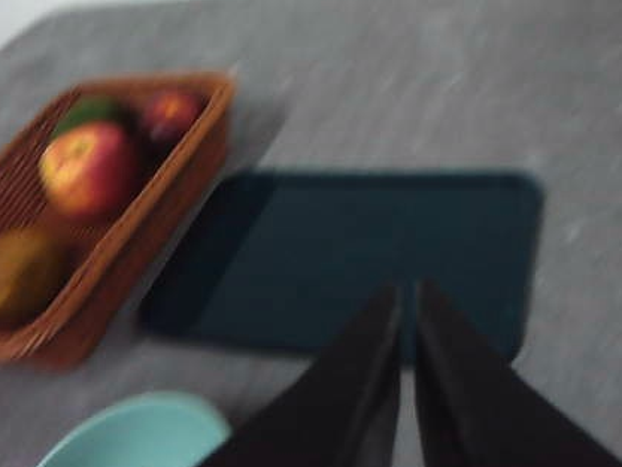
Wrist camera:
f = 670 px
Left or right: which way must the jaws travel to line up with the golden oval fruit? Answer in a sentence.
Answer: To bring the tool in line with the golden oval fruit, nudge it left.
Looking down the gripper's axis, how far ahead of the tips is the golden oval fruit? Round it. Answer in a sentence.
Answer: The axial distance from the jaws to the golden oval fruit is 30 centimetres.
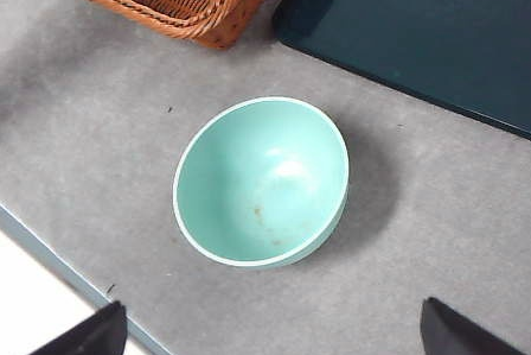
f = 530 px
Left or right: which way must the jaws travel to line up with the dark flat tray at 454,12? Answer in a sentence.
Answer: To bring the tool in line with the dark flat tray at 454,12, nudge it right.
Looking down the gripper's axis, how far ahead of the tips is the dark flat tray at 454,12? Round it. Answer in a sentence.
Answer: The axial distance from the jaws to the dark flat tray at 454,12 is 32 centimetres.
